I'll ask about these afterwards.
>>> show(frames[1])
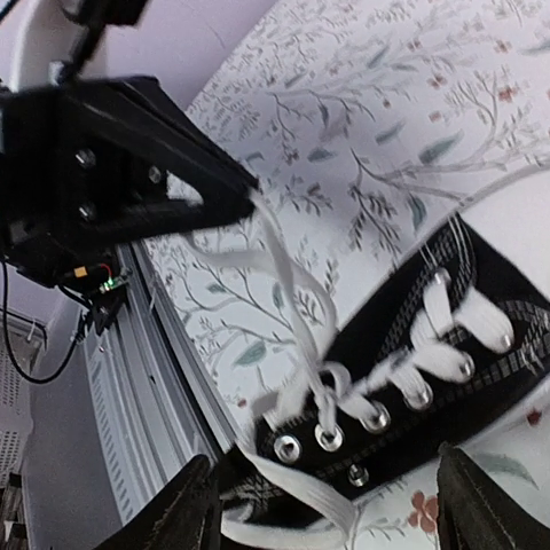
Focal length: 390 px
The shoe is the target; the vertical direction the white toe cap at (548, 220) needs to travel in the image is down.
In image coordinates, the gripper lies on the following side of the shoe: left.
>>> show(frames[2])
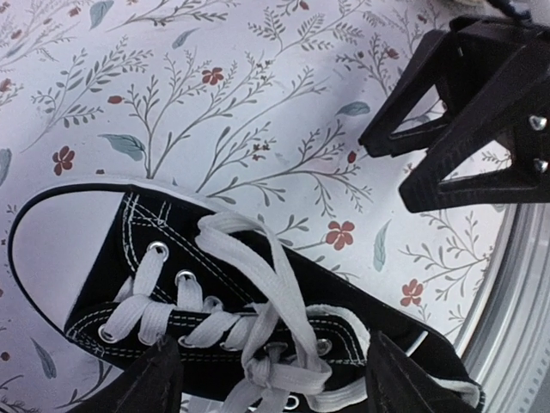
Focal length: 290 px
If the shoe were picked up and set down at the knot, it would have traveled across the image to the right.
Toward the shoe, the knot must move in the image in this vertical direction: up.
